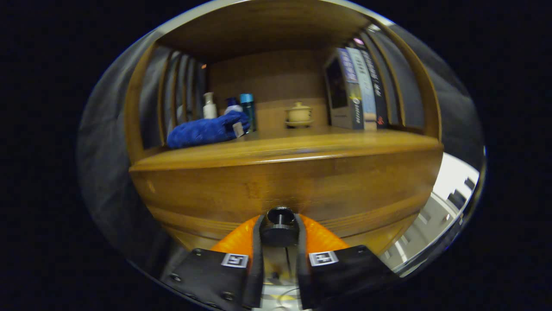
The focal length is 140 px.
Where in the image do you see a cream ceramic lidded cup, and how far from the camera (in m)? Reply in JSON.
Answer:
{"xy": [299, 113], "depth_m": 0.375}

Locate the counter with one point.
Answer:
[302,145]

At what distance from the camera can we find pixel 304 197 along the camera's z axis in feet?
0.45

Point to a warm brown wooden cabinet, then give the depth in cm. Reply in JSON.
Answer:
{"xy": [284, 190], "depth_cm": 13.4}

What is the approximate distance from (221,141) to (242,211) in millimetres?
171

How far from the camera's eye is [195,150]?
19.1 cm

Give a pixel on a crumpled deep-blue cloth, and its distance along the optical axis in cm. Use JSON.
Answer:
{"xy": [202, 131], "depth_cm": 24.4}

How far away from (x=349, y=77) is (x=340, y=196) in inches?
11.23

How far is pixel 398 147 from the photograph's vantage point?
11.9 centimetres

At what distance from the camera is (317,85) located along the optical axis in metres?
0.42

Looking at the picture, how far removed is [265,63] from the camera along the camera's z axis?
1.309ft

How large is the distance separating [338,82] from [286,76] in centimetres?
21.5

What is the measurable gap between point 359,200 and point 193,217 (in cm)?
21.5

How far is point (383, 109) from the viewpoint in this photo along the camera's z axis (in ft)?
0.79

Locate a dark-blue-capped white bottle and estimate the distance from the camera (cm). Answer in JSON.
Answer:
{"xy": [233, 104], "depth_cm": 40.7}

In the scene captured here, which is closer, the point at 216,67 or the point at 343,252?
the point at 343,252

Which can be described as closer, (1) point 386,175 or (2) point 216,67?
(1) point 386,175

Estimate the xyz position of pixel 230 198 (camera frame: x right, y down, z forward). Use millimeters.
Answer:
(-53, 45, 139)

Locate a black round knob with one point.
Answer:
(280, 225)

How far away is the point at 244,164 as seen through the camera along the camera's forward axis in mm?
125

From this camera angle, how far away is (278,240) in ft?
0.36

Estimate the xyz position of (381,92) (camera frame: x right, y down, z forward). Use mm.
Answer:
(239, -186, 228)

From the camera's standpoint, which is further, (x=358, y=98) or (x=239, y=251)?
(x=358, y=98)
